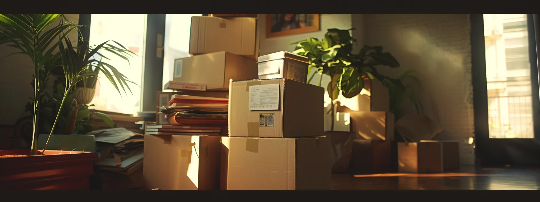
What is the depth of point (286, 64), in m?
1.82
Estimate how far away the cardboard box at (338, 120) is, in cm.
349.0
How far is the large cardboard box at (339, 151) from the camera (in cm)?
325.8
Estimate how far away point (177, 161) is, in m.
1.85
